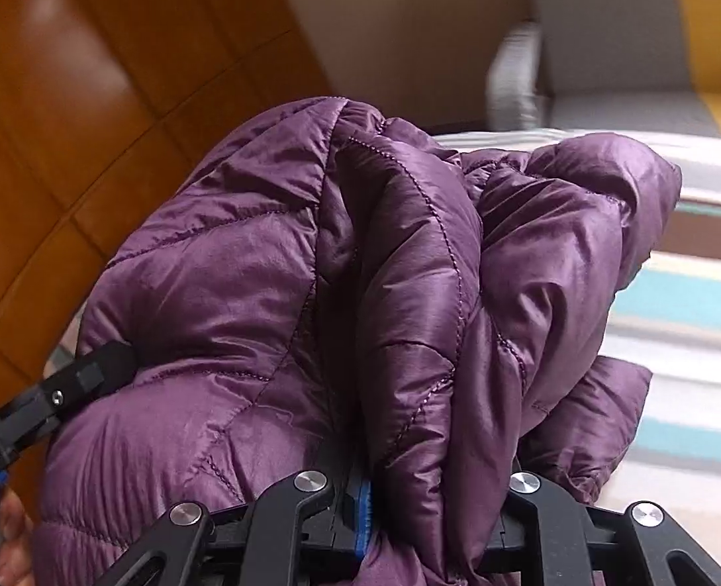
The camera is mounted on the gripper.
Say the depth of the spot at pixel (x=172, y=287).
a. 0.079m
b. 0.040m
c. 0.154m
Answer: c
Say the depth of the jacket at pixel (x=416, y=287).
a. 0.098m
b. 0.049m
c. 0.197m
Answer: a
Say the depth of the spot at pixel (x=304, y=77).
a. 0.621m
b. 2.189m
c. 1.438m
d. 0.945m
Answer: c
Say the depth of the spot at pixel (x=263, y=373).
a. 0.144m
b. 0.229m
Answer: a
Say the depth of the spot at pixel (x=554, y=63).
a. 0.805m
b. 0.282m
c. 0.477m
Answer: a
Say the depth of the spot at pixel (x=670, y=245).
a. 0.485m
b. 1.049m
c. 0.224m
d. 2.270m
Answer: c
